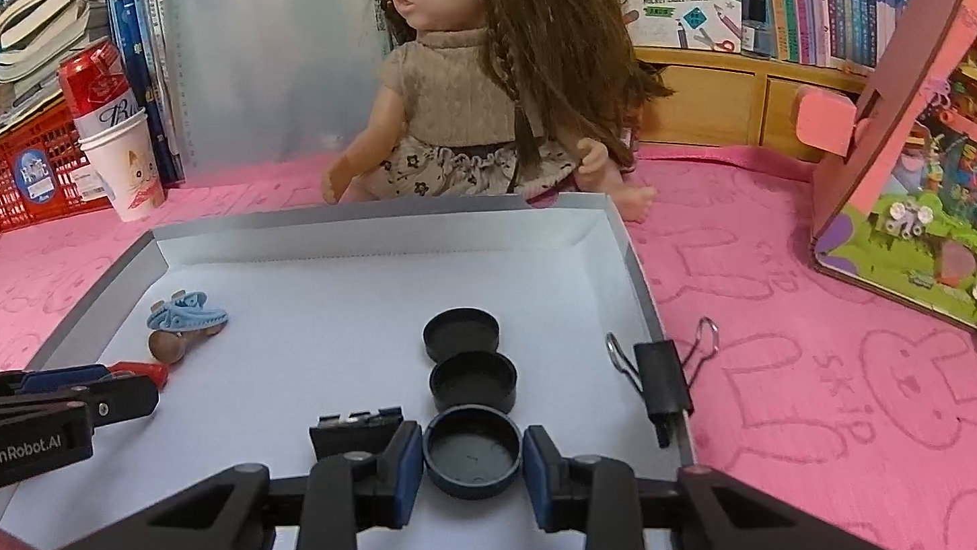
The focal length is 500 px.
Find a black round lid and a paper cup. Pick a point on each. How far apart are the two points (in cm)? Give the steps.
Black round lid: at (457, 330), depth: about 22.5 cm
Paper cup: at (120, 154), depth: about 36.9 cm
Gap in the image plane: about 35.9 cm
Depth gap = 36.9 - 22.5 = 14.4 cm
Distance = sqrt(gap in the image plane^2 + depth gap^2) = sqrt(35.9^2 + 14.4^2) = 38.7 cm
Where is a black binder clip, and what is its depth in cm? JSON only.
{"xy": [659, 373], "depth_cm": 15.8}
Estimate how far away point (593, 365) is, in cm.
20.6
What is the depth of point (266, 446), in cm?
18.8
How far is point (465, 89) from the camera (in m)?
0.30
